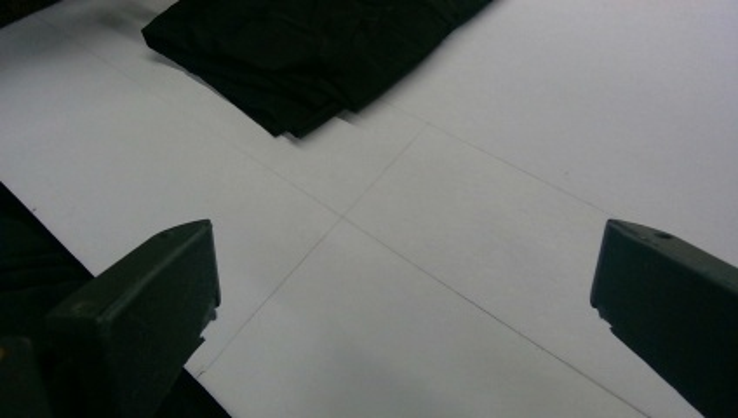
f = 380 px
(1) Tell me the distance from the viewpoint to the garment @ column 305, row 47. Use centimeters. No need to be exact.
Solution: 28
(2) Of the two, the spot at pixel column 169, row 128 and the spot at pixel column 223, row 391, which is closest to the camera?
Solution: spot at pixel column 223, row 391
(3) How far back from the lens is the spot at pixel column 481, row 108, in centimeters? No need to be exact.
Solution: 27
